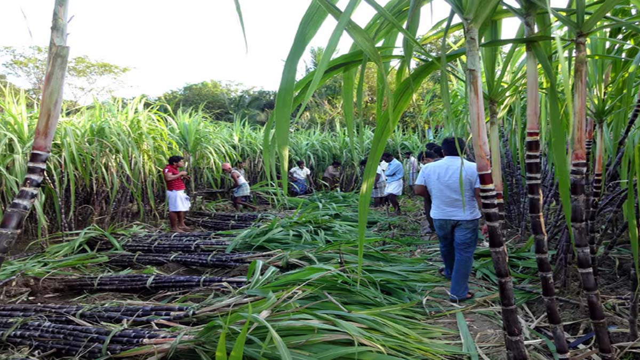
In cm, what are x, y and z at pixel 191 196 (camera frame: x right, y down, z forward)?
(-192, 24, 637)

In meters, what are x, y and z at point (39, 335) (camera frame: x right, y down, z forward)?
(-1.37, 0.76, 2.07)

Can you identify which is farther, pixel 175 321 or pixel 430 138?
pixel 430 138

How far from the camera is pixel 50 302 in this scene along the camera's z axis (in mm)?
2906

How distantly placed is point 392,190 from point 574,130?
17.8 ft

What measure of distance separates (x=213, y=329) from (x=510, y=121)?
130 inches

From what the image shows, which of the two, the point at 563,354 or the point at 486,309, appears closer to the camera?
the point at 563,354

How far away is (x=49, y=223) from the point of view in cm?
427

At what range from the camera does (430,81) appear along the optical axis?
8844 mm

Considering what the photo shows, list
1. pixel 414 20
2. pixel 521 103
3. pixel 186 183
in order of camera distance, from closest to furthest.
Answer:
pixel 414 20
pixel 521 103
pixel 186 183

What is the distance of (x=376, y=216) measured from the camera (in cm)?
620

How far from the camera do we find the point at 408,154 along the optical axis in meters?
8.65

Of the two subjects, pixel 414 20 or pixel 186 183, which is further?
pixel 186 183

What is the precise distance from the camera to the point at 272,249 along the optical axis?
3859 millimetres

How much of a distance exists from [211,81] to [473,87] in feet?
82.8

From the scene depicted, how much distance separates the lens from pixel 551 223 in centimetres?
335

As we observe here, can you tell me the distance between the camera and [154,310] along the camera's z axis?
2234 millimetres

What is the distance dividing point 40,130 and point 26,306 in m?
2.07

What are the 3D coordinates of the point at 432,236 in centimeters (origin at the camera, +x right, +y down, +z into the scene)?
(127, 63, 480)

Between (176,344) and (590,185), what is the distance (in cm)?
182

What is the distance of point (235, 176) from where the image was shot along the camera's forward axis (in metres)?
6.83

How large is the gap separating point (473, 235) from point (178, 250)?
2.67m

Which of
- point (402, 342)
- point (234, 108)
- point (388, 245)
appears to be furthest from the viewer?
point (234, 108)
